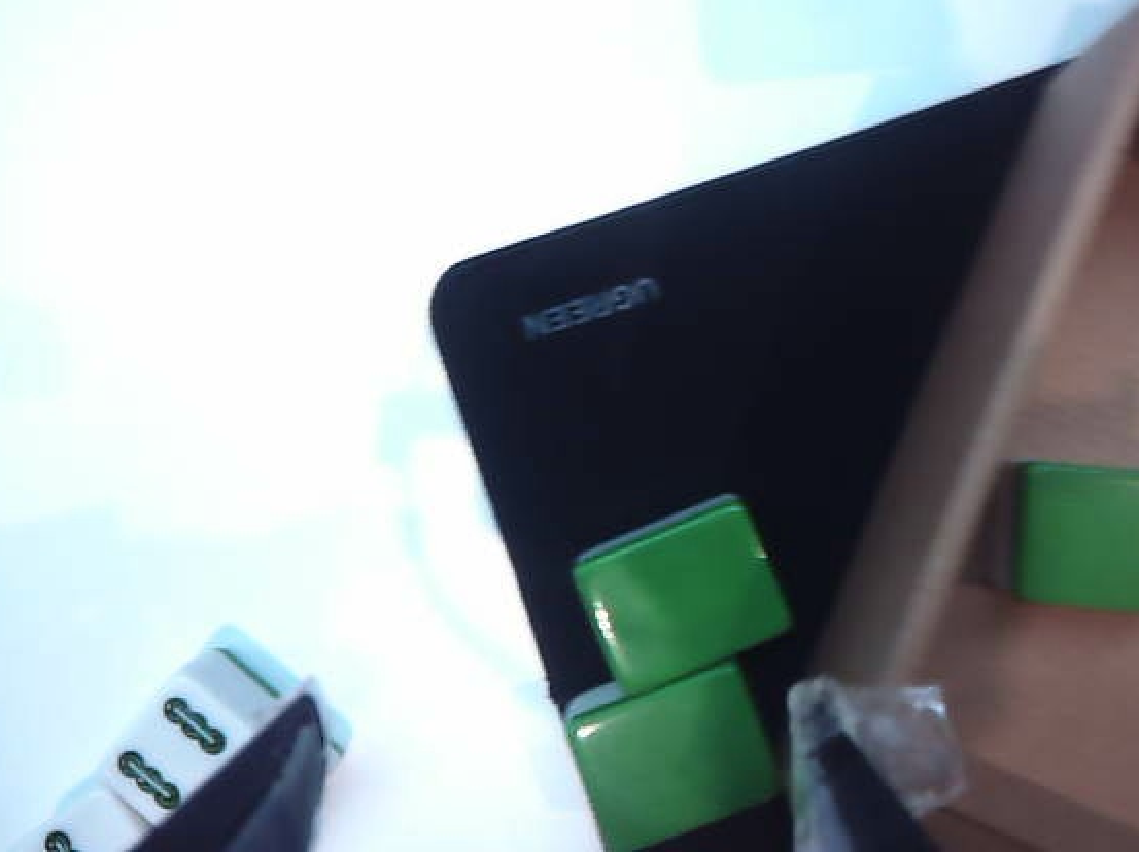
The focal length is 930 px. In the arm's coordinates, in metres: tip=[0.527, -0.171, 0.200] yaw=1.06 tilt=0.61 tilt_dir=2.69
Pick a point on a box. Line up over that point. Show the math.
Box: pixel (1119, 332)
Where the gripper would land: (628, 576)
Gap right in the image ≈ 0.122 m
Gap up in the image ≈ 0.063 m
Image right, in the arm's axes = (cos(yaw), sin(yaw)) = (cos(1.06), sin(1.06)) = (0.489, 0.872)
Image up, in the arm's axes = (-sin(yaw), cos(yaw)) = (-0.872, 0.489)
Move = gap right * image right + gap up * image up = 0.122 * (0.489, 0.872) + 0.063 * (-0.872, 0.489) = (0.005, 0.137) m
New position = tip + move = (0.527, -0.171) + (0.005, 0.137) = (0.532, -0.034) m
Length of the move = sqrt(0.005^2 + 0.137^2) = 0.137 m
Already lined up (within 0.02 m)? 0.137 >= 0.02, so no
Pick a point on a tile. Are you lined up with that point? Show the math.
Tile: pixel (680, 593)
Where the gripper would land: (628, 576)
Gap right in the image ≈ 0.012 m
Gap up in the image ≈ -0.003 m
Image right, in the arm's axes = (cos(yaw), sin(yaw)) = (cos(1.06), sin(1.06)) = (0.489, 0.872)
Image up, in the arm's axes = (-sin(yaw), cos(yaw)) = (-0.872, 0.489)
Move = gap right * image right + gap up * image up = 0.012 * (0.489, 0.872) + (-0.003) * (-0.872, 0.489) = (0.008, 0.009) m
New position = tip + move = (0.527, -0.171) + (0.008, 0.009) = (0.535, -0.162) m
Length of the move = sqrt(0.008^2 + 0.009^2) = 0.012 m
Lined up (within 0.02 m)? 0.012 < 0.02, so yes
